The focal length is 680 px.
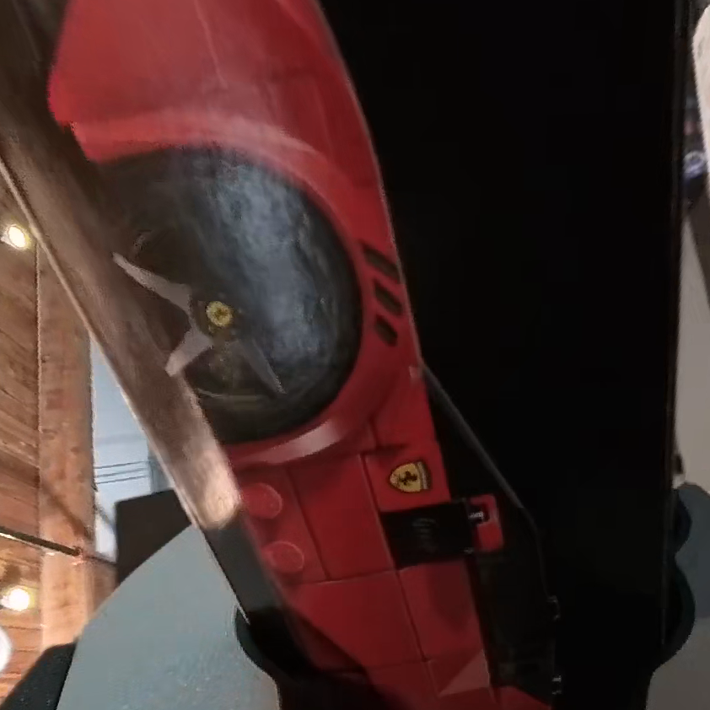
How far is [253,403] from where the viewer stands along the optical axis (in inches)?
2.89

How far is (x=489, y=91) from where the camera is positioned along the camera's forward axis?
0.198 ft

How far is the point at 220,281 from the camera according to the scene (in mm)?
70

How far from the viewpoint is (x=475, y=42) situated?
5.9cm

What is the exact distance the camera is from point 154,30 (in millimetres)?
63

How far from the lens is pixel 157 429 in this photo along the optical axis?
0.078m

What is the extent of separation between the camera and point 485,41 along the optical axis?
2.34 inches

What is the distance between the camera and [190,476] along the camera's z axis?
0.078m

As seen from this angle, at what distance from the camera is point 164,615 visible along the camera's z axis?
0.092m
